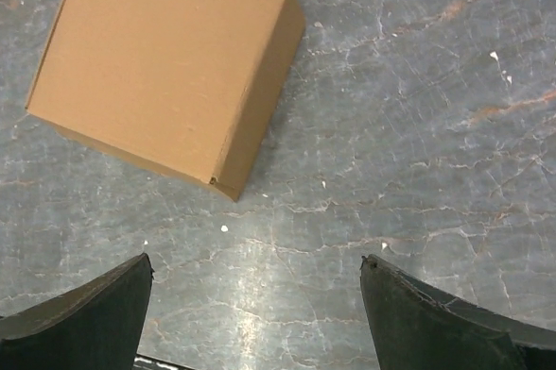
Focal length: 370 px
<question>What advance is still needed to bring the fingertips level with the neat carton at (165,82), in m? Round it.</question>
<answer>0.24 m</answer>
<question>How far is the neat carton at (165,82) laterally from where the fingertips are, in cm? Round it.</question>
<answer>8 cm to the left</answer>
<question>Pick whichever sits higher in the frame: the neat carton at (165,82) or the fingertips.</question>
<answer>the neat carton at (165,82)</answer>
